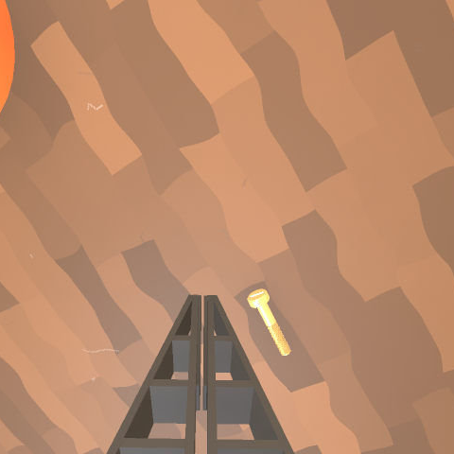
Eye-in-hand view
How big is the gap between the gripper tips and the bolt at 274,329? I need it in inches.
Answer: That's about 1.7 inches.
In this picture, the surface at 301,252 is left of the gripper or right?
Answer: Right!
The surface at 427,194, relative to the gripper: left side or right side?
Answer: Should be right.
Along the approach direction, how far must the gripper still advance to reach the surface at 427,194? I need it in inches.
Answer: Roughly 0.9 inches.
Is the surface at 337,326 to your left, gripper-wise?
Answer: no
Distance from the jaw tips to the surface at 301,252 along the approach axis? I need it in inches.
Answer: The surface at 301,252: 1.0 inches.
